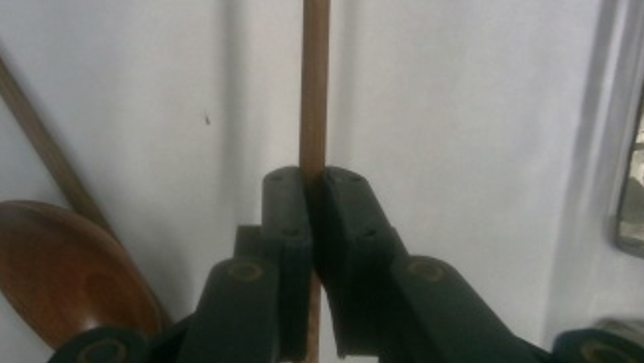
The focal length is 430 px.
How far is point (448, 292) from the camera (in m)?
0.062
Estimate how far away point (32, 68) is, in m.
0.125
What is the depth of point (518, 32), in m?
0.154
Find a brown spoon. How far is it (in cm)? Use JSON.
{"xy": [68, 276], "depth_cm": 11.6}
